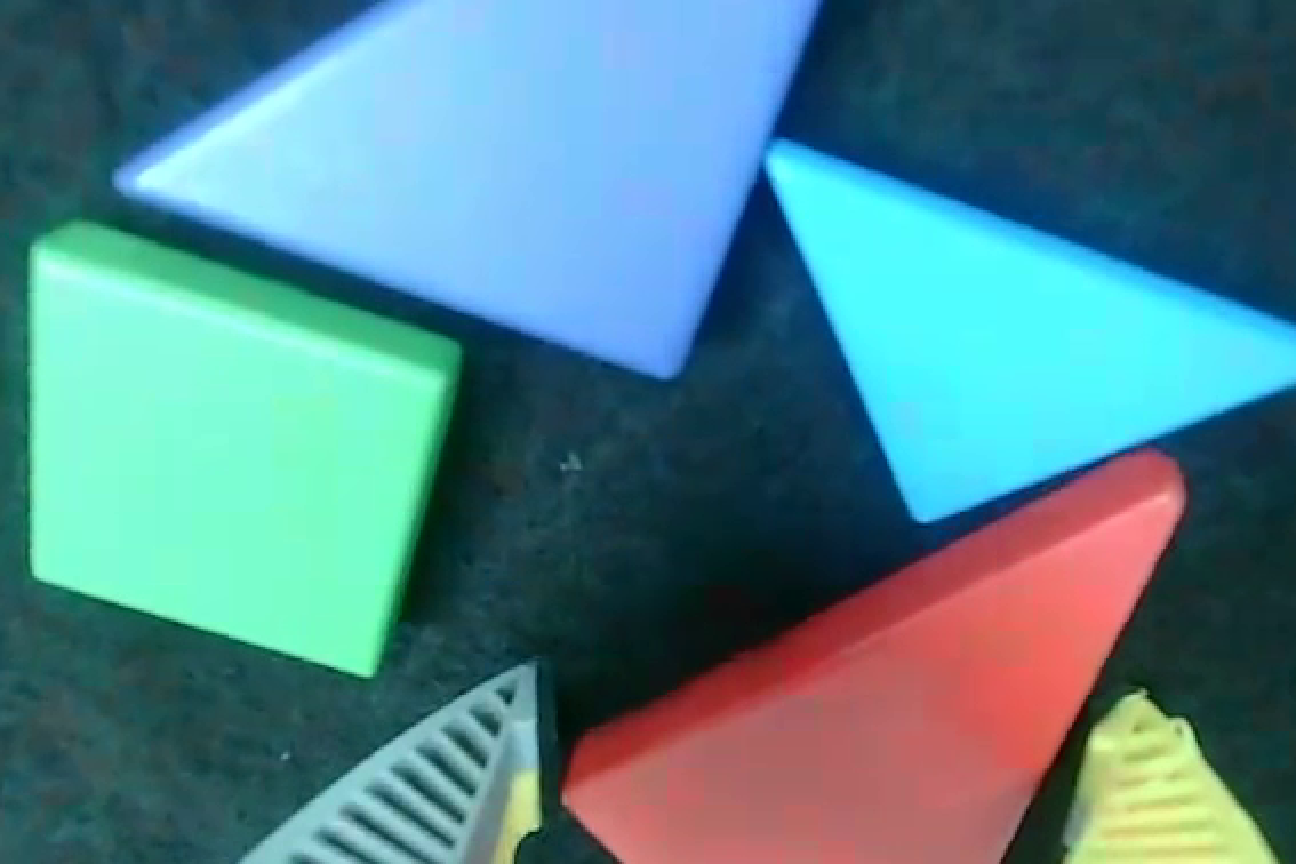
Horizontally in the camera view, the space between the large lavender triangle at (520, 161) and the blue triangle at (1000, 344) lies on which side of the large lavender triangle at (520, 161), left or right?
Right

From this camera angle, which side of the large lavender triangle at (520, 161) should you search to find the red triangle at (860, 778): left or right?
Right

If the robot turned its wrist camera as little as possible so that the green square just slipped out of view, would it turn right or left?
Right

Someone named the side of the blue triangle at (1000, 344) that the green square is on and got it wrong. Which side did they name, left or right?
Right

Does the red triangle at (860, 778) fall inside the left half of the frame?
No

